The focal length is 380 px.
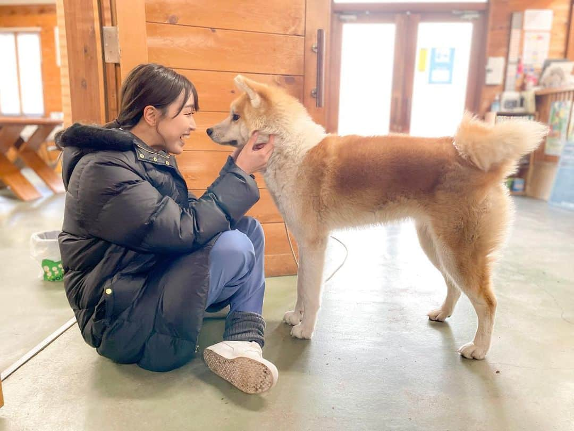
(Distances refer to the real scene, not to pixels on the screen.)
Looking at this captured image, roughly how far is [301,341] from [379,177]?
29.3 inches

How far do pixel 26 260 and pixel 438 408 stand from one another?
8.53ft

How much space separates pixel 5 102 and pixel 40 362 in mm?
9862

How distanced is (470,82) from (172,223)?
545cm

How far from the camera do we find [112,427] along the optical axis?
1.10 m

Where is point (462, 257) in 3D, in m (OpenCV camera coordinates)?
(0.65, 0.16, 1.43)

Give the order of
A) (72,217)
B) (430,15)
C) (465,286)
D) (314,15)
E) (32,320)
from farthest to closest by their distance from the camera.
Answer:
(430,15)
(314,15)
(32,320)
(465,286)
(72,217)

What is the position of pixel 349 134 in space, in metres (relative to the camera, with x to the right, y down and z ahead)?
(0.28, -0.37, 1.74)

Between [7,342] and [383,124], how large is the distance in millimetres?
5011

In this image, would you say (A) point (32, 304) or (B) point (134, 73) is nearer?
(B) point (134, 73)

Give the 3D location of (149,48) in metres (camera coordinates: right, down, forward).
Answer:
(-0.68, -0.82, 1.89)

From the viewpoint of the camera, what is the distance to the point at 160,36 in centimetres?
190

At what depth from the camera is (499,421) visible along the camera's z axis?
3.78 feet

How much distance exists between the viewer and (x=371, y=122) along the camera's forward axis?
5.51m

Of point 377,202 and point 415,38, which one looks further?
point 415,38

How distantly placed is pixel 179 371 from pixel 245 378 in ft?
0.93

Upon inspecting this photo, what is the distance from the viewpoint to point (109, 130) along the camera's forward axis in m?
1.19

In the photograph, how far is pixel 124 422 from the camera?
1123 millimetres

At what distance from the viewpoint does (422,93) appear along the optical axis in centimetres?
538

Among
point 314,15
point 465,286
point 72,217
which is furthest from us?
point 314,15

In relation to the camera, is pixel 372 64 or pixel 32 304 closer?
pixel 32 304

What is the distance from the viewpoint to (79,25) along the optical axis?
1.94m

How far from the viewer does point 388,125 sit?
546cm
